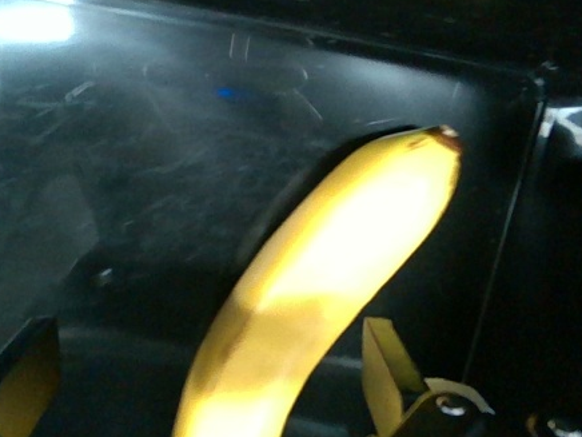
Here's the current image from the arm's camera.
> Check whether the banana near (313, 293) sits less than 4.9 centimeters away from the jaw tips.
Yes
